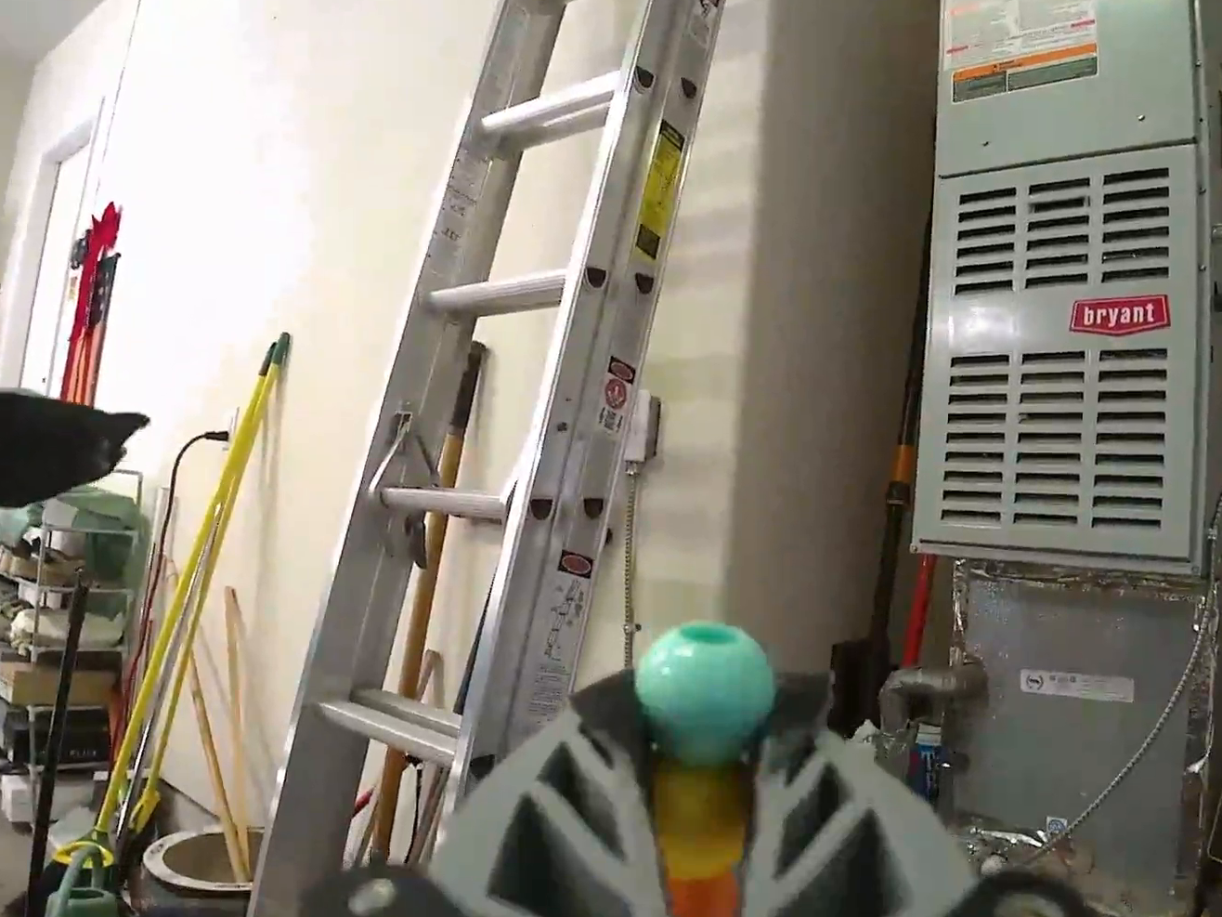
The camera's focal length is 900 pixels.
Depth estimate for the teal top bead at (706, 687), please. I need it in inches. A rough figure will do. Around 4 inches.
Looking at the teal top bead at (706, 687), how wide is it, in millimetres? roughly 15 millimetres
